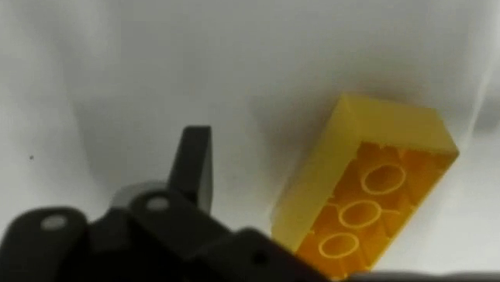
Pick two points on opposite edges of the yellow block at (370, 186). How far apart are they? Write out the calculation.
Real span: about 3.7 cm
Opposite edges: (313, 147), (412, 215)
Apparent span = sqrt((412 - 313)^2 + (215 - 147)^2) = 120 px
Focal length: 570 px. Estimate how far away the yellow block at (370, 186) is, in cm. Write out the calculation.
Depth = focal length * real span / apparent span = 570 * 3.7 / 120 = 17.6 cm
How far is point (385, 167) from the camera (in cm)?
16.2
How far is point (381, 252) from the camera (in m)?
0.188
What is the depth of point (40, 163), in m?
0.169
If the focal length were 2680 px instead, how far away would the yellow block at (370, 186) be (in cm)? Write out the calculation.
Depth = focal length * real span / apparent span = 2680 * 3.7 / 120 = 82.6 cm
